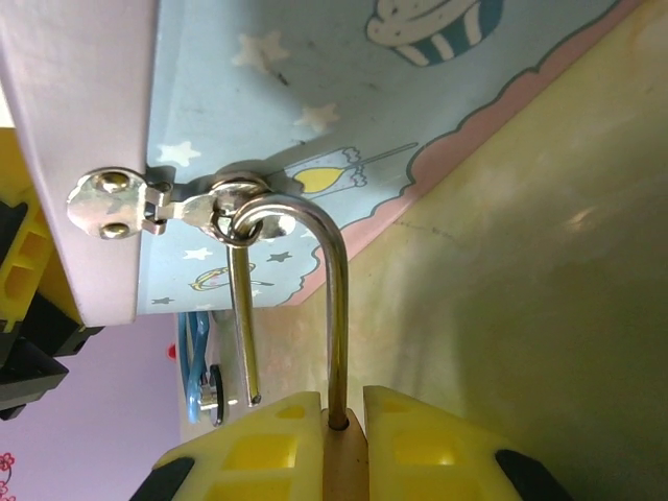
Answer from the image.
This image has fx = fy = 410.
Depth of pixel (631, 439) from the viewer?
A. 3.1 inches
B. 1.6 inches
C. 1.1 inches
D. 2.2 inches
D
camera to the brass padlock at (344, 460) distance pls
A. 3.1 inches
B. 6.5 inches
A
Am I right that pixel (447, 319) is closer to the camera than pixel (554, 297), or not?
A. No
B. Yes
A
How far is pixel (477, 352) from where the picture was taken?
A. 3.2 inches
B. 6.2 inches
A
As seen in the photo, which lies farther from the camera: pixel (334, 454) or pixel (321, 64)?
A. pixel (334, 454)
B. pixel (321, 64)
A
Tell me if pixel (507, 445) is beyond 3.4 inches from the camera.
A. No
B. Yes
A
